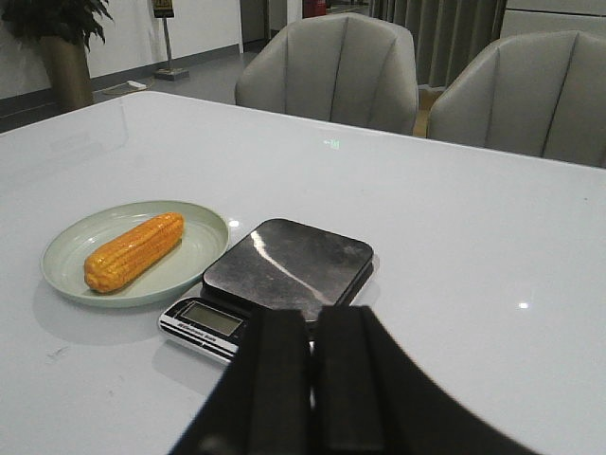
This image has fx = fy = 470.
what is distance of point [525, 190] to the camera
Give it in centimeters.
around 69.9cm
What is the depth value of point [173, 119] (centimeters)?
around 98.1cm
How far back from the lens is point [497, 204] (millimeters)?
around 659mm
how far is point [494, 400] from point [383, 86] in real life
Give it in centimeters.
around 89.1cm
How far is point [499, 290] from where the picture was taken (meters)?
around 0.492m
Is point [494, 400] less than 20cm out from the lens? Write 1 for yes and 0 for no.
0
